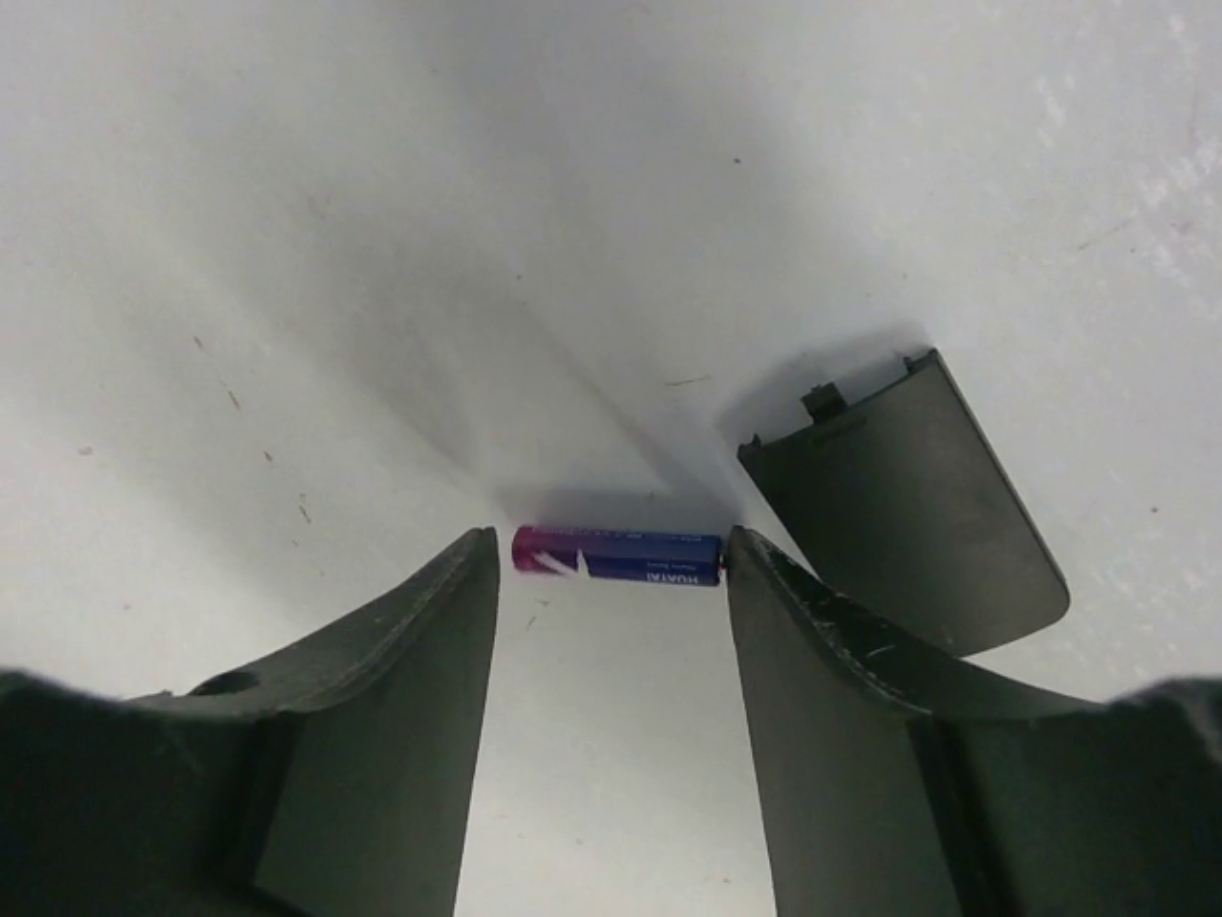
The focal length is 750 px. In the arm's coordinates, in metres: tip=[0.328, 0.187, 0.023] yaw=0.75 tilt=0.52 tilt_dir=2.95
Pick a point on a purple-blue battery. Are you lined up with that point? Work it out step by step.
Purple-blue battery: at (562, 553)
Where the gripper would land: (620, 537)
Offset right in the picture ~ -0.012 m
Offset up in the picture ~ -0.004 m
Picture right, in the arm's axes = (cos(yaw), sin(yaw)) = (cos(0.75), sin(0.75)) = (0.732, 0.682)
Picture up, in the arm's axes = (-sin(yaw), cos(yaw)) = (-0.682, 0.732)
Move = offset right * picture right + offset up * picture up = -0.012 * (0.732, 0.682) + (-0.004) * (-0.682, 0.732) = (-0.006, -0.011) m
Goal = tip + move = (0.328, 0.187) + (-0.006, -0.011) = (0.322, 0.176) m
Length of the move = sqrt((-0.006)**2 + (-0.011)**2) = 0.013 m
Lined up (within 0.02 m)? 0.013 < 0.02, so yes
